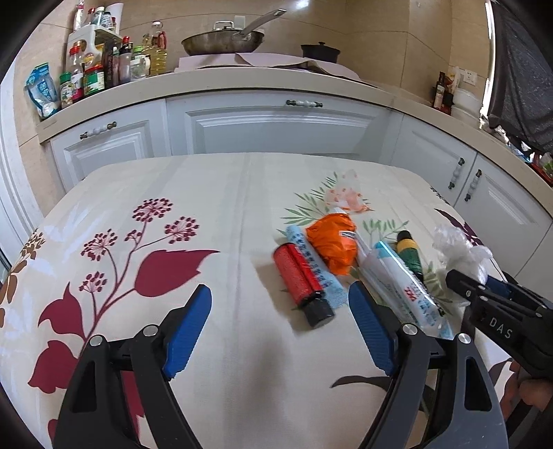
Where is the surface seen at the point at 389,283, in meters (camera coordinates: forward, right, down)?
(0.153, 0.089, 0.042)

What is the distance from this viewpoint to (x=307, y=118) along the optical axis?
0.598 meters

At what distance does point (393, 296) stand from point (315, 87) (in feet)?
1.988

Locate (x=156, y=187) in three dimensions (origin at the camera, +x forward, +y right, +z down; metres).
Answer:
(0.278, -0.187, -0.068)

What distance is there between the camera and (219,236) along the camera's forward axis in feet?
0.688

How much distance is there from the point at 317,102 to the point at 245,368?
67.1 centimetres

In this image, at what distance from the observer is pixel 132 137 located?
418mm

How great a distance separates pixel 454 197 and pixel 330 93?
0.537 meters

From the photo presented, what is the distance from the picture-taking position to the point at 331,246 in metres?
0.170

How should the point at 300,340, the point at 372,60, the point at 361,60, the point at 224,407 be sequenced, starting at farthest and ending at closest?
1. the point at 361,60
2. the point at 372,60
3. the point at 300,340
4. the point at 224,407

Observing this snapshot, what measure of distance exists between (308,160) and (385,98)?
0.562 m

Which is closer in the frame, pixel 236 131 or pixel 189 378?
pixel 189 378

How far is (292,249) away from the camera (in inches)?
6.74

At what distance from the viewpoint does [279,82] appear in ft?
1.563

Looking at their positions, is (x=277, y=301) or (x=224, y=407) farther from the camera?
(x=277, y=301)

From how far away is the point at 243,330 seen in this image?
5.47 inches

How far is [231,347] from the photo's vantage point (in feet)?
0.420

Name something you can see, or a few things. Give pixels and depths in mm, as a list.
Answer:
- red bottle (300,280): 153 mm
